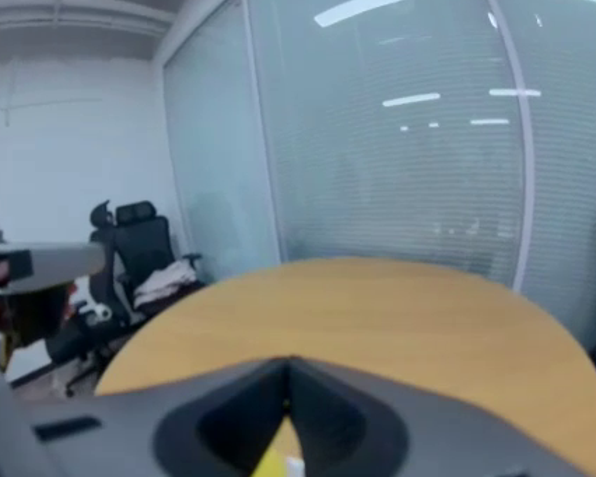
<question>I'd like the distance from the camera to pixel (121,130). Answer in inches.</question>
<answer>55.2 inches</answer>
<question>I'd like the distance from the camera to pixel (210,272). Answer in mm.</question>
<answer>1701 millimetres</answer>
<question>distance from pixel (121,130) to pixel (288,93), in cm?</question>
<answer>159.8 centimetres</answer>
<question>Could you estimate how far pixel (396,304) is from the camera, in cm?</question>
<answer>47.3 centimetres</answer>
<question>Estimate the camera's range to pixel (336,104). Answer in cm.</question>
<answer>79.4 centimetres</answer>
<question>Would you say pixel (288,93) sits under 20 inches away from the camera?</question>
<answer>no</answer>
